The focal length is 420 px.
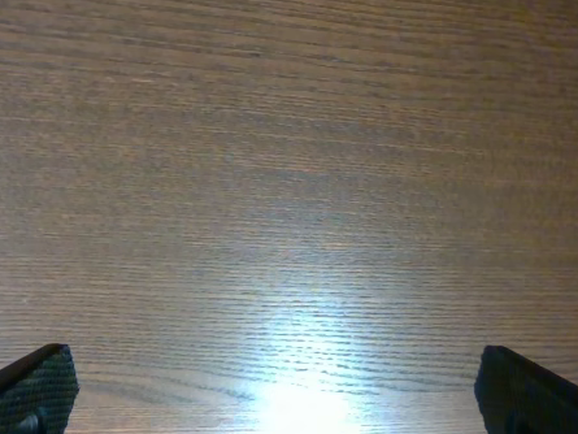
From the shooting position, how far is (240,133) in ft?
0.63

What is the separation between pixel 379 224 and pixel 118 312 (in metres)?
0.14

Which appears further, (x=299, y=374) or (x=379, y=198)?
(x=299, y=374)

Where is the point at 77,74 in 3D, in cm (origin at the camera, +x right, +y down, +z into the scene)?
(-8.9, -6.0, 17.3)

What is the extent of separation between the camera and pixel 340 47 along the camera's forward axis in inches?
7.47

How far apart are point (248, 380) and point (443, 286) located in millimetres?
121

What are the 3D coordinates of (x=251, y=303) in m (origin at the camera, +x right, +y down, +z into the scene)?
(-0.020, 0.045, 0.221)

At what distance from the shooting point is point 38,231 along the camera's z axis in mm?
189

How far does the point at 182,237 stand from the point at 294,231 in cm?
5.5

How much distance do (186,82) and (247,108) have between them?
0.03 m

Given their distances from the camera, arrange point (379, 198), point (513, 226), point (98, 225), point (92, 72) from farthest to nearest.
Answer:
point (513, 226) > point (379, 198) > point (98, 225) > point (92, 72)

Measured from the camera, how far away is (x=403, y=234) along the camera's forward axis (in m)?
0.23

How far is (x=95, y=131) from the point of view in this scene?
18.1 centimetres

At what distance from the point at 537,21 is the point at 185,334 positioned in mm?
233

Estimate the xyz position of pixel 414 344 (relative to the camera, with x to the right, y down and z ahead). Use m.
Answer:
(0.073, 0.075, 0.250)

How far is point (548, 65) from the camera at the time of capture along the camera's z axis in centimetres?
21.2

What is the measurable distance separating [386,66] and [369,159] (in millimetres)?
44

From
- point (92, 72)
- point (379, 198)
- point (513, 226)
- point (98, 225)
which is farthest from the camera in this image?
point (513, 226)

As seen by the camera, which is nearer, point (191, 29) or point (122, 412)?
point (191, 29)

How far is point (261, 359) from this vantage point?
233mm

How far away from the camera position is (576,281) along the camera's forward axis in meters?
0.26

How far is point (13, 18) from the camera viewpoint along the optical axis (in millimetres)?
162
